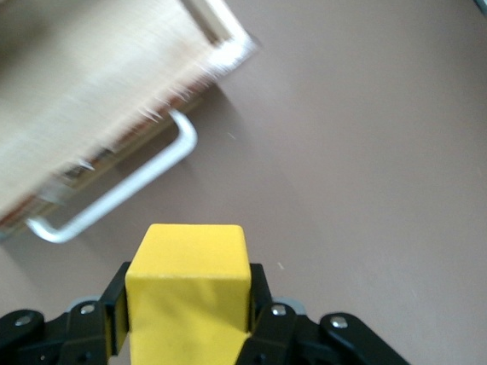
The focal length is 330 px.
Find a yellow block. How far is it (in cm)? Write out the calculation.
Pixel: (188, 275)
Opposite edges: (127, 294), (249, 294)
Span in pixels = 249 - 127 = 122 px
Actual span ≈ 4.8 cm
Distance from the camera = focal length × actual span / span in pixels = 330 × 4.8 / 122 = 13.0 cm
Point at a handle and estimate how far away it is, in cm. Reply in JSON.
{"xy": [182, 147], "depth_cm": 28.8}
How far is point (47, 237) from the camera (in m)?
0.272
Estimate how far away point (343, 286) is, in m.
0.457
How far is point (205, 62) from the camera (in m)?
0.246
